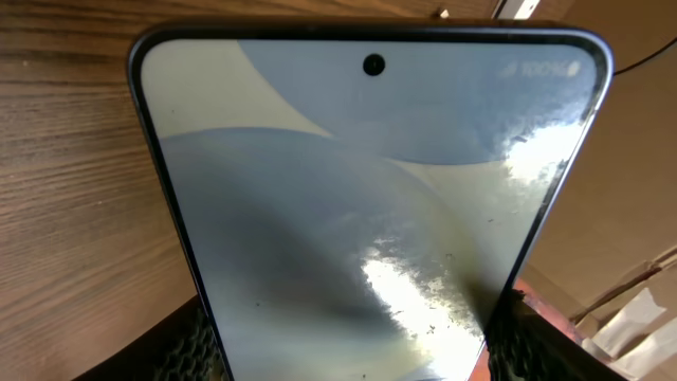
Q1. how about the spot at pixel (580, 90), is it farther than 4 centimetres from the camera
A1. yes

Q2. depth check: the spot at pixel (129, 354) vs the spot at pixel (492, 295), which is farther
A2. the spot at pixel (492, 295)

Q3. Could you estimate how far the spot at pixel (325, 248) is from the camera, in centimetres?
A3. about 7.8 centimetres

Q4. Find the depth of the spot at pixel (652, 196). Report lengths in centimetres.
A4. about 64.1 centimetres

